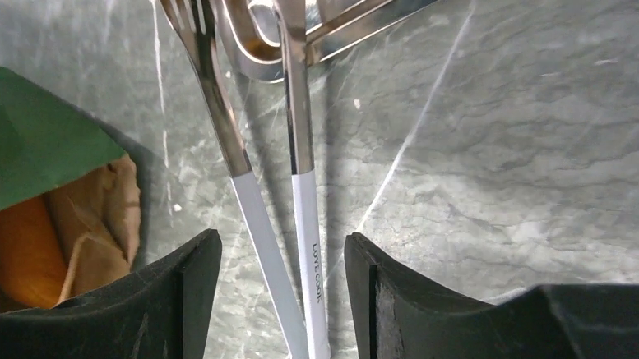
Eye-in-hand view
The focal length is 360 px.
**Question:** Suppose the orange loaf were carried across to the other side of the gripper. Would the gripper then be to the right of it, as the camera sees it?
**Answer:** no

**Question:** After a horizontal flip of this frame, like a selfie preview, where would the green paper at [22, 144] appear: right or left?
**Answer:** right

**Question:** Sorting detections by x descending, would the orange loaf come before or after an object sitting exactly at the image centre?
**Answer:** after

